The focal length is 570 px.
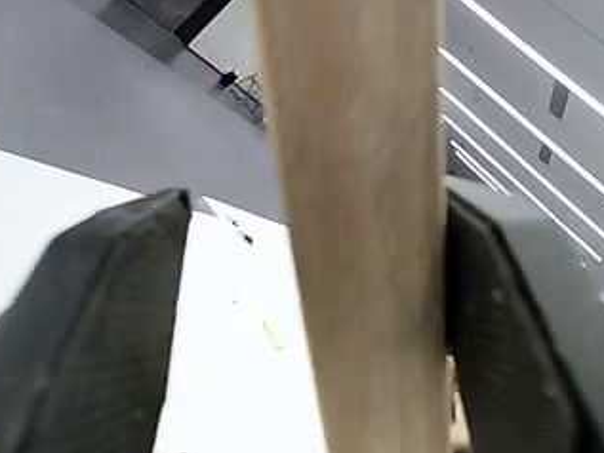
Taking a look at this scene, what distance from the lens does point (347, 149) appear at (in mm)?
75

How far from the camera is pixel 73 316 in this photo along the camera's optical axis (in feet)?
0.204

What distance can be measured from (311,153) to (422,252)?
0.069 ft

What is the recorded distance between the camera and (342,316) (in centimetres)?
8.5

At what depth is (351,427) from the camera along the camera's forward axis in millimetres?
96

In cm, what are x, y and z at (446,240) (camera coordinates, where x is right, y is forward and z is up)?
(2.1, 8.4, -0.2)

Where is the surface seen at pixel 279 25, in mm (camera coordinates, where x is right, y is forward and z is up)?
(-3, 73, 26)

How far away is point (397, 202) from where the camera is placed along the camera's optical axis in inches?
3.08

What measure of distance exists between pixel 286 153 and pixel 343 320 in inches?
1.04

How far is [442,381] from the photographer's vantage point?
93 mm

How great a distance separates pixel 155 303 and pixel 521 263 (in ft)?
0.165

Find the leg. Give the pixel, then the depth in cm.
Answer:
(345, 168), 7.6 cm

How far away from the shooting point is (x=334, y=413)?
9.4 cm

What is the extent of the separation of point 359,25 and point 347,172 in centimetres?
1.9

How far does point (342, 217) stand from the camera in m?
0.079
